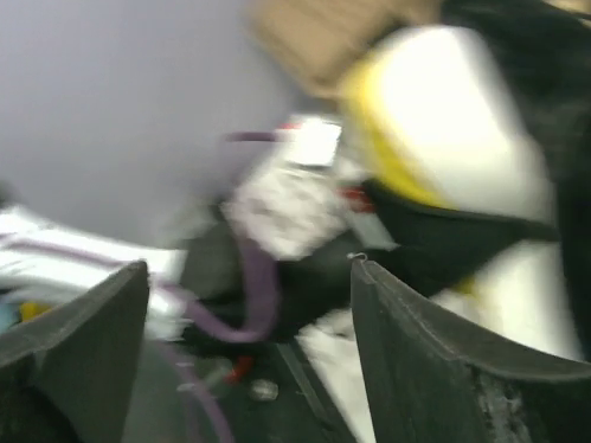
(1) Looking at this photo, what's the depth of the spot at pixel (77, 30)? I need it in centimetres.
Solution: 58.0 cm.
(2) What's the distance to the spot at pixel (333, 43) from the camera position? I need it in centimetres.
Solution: 50.7 cm.
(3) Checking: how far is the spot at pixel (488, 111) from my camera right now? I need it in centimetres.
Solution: 30.3 cm.
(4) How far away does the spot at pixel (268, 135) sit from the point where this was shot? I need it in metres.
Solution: 0.833 m.
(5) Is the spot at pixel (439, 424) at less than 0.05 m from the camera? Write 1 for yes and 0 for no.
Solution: 0
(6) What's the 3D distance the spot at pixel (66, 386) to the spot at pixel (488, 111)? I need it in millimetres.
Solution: 293 mm.
